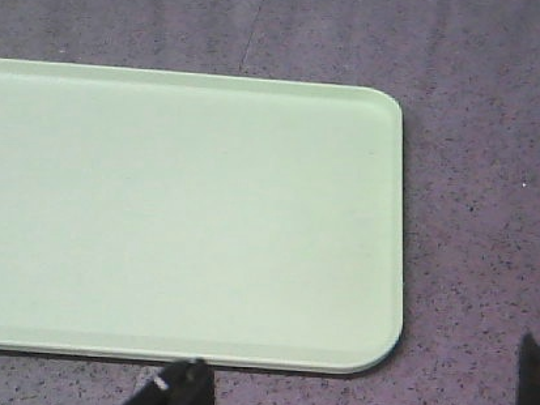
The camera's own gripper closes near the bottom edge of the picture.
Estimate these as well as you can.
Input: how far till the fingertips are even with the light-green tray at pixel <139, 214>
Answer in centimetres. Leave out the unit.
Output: 28.8
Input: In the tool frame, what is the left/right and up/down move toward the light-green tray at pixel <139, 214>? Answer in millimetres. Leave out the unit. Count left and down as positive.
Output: (138, 66)
